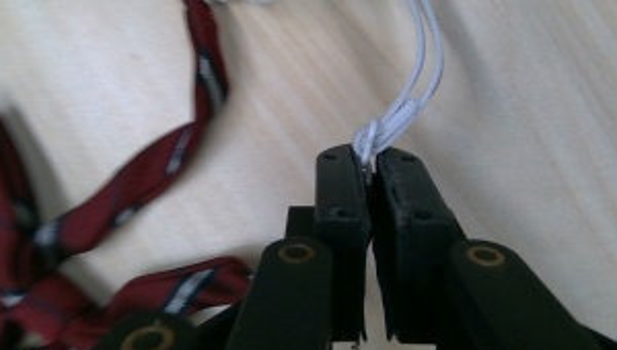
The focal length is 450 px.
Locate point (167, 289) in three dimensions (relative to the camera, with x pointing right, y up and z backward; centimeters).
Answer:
(-3.7, -3.0, -12.2)

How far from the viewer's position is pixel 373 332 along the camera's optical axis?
0.456ft

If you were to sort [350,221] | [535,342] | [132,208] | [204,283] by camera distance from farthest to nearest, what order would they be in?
1. [132,208]
2. [204,283]
3. [350,221]
4. [535,342]

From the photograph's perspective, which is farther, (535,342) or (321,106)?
(321,106)

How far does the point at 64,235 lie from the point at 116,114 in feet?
0.13

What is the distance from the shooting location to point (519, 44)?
0.430 feet

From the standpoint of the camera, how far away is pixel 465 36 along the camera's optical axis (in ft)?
0.43

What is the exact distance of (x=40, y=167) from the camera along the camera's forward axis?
14.8 cm

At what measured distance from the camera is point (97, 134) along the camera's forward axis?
145 millimetres

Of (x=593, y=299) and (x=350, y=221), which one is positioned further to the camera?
(x=593, y=299)

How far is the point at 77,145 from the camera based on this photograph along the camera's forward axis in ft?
0.48

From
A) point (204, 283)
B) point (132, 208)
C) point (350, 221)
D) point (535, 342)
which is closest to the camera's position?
point (535, 342)

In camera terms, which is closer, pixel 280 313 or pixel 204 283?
pixel 280 313

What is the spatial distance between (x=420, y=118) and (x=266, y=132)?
48mm

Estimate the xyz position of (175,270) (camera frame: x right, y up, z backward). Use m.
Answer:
(-0.040, -0.029, -0.138)

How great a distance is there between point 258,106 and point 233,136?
1.2 cm

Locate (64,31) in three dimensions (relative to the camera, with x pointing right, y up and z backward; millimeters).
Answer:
(-80, 47, -145)

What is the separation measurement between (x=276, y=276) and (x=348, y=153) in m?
0.05

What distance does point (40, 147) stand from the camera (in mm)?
148

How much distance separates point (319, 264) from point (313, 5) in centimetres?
9.5

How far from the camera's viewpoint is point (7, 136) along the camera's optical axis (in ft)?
0.48

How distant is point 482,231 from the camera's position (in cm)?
13.5

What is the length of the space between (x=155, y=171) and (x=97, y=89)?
34mm
